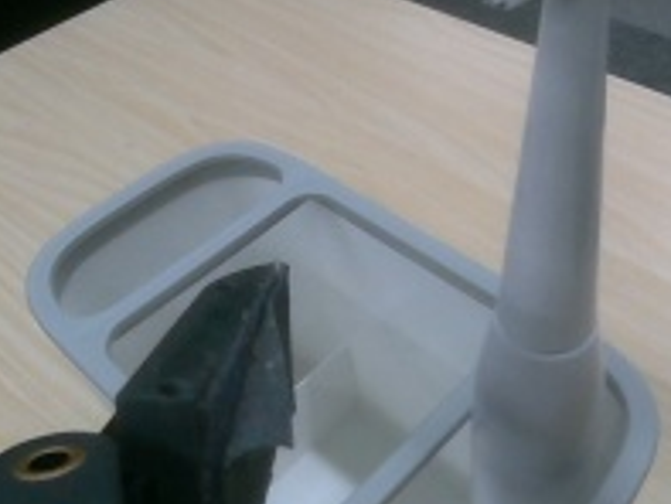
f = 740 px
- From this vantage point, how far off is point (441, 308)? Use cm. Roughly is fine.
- approximately 19 cm
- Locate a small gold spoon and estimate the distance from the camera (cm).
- I'd need a view that shows the small gold spoon, and this one doesn't.
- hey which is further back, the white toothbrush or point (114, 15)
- point (114, 15)
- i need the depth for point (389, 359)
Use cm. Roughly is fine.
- approximately 24 cm
